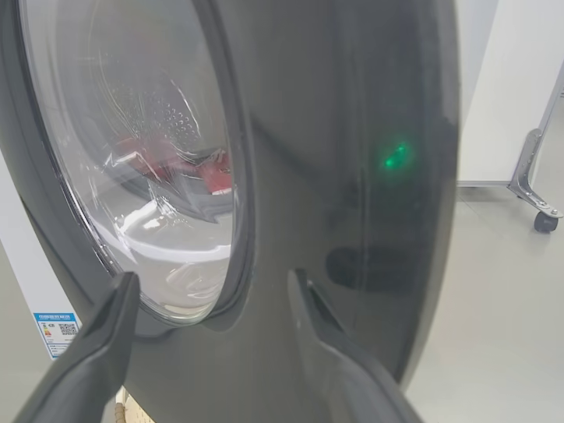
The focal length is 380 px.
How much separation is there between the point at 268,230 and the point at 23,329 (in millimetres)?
734

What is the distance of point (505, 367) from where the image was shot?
68.7 cm

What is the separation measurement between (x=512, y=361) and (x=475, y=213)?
0.566 meters

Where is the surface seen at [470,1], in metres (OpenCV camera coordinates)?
(0.176, -0.198, 0.409)

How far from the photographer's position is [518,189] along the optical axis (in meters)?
1.187

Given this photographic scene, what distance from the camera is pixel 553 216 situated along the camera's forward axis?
42.49 inches

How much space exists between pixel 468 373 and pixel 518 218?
0.649m

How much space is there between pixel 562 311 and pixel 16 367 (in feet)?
3.378

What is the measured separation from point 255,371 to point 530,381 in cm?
68.4

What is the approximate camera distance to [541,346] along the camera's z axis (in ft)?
2.428

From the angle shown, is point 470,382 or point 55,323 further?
point 470,382

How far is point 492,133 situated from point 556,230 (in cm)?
30.3

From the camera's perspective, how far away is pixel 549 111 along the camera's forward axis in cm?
110.4

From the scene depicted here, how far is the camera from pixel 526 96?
1.071 metres

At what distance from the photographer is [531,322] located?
2.616ft

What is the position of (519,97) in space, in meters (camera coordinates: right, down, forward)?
(0.575, -0.277, 1.071)

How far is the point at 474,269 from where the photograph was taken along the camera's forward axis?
0.943 meters

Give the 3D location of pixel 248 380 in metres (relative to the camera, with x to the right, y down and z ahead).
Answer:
(-0.014, 0.074, 0.163)

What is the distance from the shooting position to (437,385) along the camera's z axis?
640 mm
